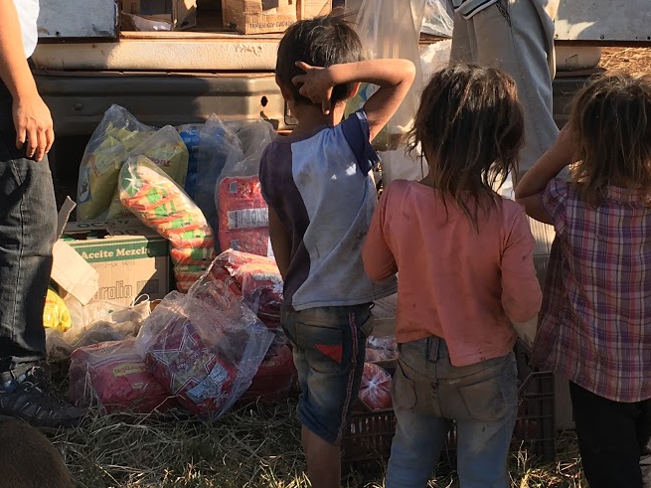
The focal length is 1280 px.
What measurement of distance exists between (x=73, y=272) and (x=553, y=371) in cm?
189

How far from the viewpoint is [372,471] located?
3573 millimetres

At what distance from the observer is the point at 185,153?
476cm

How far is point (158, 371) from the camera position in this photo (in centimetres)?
390

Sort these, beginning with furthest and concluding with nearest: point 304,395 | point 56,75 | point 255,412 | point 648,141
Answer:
point 56,75
point 255,412
point 304,395
point 648,141

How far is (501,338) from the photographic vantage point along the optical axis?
2.78 metres

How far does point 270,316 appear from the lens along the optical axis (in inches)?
161

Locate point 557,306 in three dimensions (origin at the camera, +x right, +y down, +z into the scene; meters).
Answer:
(0.53, 0.14, 2.93)

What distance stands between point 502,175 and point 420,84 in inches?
84.7

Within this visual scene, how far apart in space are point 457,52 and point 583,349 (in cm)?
211

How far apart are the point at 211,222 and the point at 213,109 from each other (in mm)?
487

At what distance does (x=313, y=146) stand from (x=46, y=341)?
1412mm

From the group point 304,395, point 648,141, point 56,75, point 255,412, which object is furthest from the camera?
point 56,75

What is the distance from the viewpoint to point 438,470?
3554mm

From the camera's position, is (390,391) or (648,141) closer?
(648,141)

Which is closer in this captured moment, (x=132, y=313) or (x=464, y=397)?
(x=464, y=397)

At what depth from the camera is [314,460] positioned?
10.4 feet

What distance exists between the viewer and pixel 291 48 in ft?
10.4

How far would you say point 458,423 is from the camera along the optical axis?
2.87m

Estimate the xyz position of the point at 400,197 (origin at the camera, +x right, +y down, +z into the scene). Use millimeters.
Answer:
(164, -103, 2791)

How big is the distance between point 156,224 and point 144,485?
4.44 feet

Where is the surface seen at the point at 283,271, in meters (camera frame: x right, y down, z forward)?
(-0.10, 0.07, 3.21)
